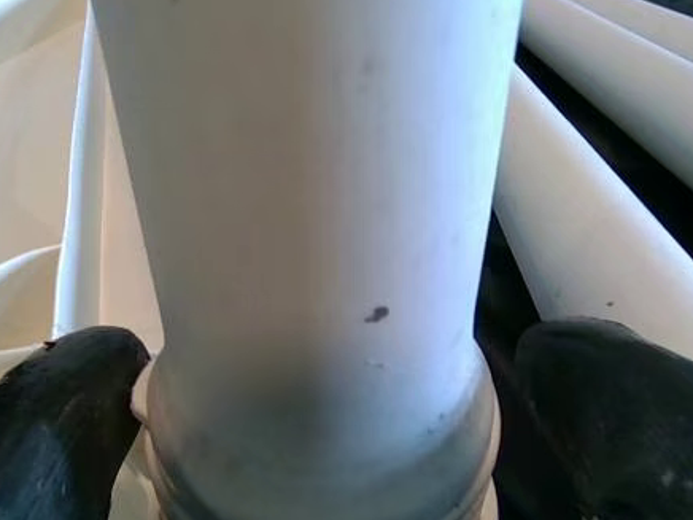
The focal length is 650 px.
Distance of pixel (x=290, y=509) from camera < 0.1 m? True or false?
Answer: true
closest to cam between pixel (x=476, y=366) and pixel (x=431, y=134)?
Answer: pixel (x=431, y=134)
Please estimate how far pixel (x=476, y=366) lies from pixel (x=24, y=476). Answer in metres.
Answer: 0.05 m
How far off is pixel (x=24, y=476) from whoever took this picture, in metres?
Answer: 0.06 m
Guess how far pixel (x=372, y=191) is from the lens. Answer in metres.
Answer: 0.05 m
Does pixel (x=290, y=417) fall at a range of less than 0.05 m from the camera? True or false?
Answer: false
